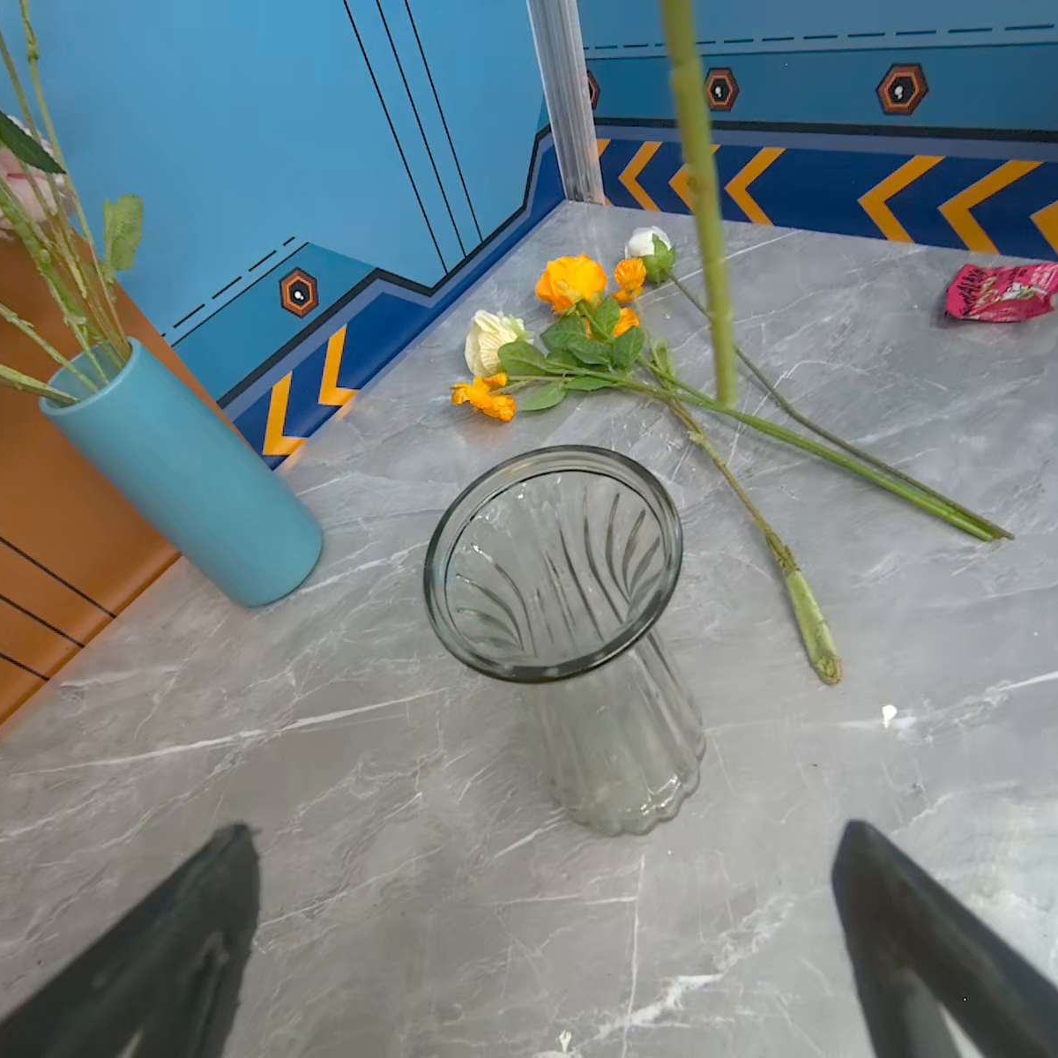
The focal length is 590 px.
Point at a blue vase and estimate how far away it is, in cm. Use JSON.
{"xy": [153, 438], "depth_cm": 40.2}
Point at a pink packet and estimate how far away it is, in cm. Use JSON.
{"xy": [994, 295], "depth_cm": 52.0}
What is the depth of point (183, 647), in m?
0.53
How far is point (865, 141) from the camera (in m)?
0.64
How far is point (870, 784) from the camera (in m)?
0.34
